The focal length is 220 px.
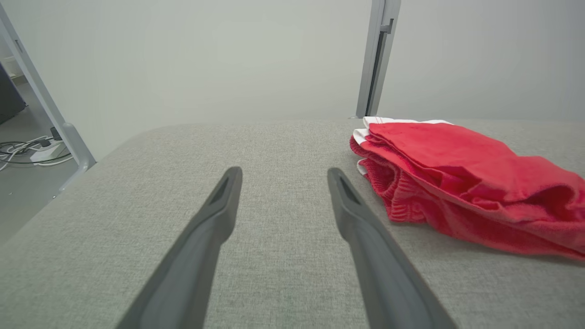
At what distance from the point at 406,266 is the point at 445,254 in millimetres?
155

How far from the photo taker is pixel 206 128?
16.16 inches

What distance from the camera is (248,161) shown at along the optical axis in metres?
0.294

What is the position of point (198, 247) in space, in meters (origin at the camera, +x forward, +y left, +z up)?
(0.067, 0.028, -0.027)

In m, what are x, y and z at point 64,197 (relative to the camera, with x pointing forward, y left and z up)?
(0.272, 0.291, -0.051)

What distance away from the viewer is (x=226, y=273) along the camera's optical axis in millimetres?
172

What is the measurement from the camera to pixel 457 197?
6.10 inches

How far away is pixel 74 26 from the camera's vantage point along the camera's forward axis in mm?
580

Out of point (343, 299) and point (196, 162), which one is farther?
point (196, 162)

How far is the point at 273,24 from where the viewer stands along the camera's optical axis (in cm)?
56.5

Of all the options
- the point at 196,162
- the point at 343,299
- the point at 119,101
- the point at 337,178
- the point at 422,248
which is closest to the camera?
the point at 337,178

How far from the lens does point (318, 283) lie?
163 mm

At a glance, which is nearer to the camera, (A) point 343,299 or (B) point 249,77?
(A) point 343,299

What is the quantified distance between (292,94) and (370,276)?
0.644 metres

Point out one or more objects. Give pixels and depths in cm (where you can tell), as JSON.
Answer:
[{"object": "folded red garment", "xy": [466, 183], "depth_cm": 16.3}, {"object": "floor", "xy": [28, 200]}]

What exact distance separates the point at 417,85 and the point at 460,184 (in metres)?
0.578

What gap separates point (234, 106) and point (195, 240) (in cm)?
67.4

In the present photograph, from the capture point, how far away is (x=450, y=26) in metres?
0.546
